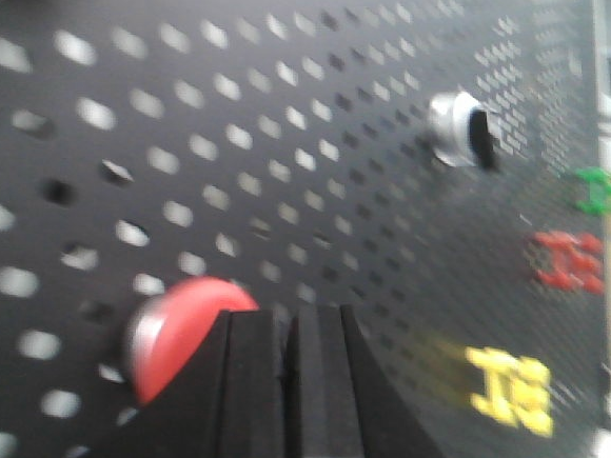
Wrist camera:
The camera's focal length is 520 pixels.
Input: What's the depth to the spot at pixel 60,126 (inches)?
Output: 5.1
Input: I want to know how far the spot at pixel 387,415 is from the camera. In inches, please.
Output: 3.0
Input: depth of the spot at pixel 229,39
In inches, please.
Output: 6.5
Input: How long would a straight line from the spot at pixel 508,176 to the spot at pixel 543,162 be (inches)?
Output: 3.3
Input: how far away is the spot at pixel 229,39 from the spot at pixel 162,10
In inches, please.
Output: 1.1
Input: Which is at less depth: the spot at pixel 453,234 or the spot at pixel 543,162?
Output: spot at pixel 453,234
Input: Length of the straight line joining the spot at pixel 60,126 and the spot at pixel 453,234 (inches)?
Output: 8.9
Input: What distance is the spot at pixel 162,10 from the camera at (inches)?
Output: 5.7
